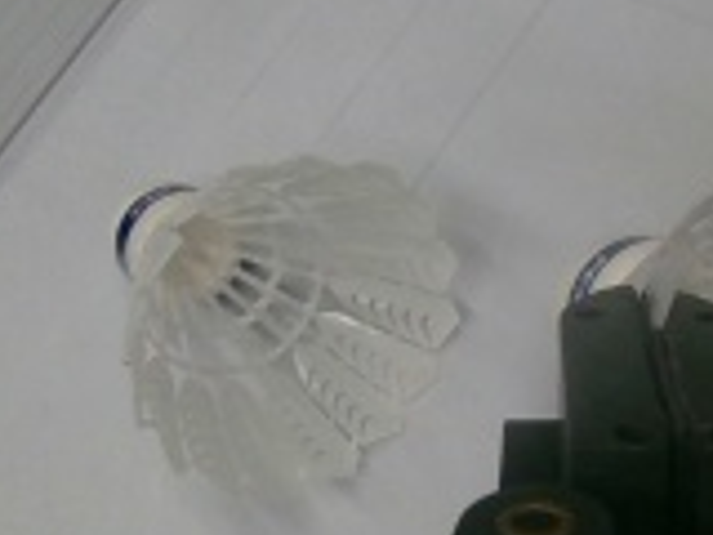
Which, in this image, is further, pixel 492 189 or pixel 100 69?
pixel 100 69

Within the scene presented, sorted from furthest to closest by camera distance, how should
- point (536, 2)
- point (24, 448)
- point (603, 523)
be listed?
point (24, 448) > point (536, 2) > point (603, 523)

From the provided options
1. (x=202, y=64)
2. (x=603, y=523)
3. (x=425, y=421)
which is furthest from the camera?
(x=202, y=64)

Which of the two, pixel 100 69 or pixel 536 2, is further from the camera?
pixel 100 69

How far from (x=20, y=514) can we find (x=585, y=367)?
17.9 cm

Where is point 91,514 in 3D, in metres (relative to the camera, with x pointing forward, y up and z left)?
(0.226, -0.055, 0.057)

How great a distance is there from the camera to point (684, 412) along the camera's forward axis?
85mm

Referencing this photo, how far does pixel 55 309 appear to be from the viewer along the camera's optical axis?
0.844 feet

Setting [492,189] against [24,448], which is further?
[24,448]

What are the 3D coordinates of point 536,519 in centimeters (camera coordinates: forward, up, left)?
(7.3, -2.0, -1.4)

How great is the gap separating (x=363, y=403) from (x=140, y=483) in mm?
57

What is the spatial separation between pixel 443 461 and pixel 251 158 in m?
0.096

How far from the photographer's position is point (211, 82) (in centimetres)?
26.4

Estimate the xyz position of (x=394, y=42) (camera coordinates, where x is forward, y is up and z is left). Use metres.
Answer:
(0.238, 0.053, -0.010)

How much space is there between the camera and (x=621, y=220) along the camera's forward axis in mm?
188

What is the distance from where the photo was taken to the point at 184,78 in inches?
10.61

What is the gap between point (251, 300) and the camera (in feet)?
0.669

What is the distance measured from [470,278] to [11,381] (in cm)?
12.1

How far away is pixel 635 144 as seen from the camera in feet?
0.636

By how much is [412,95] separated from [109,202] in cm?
8.5

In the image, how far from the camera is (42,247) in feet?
0.883

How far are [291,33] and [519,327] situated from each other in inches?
4.23

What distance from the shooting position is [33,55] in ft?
0.993
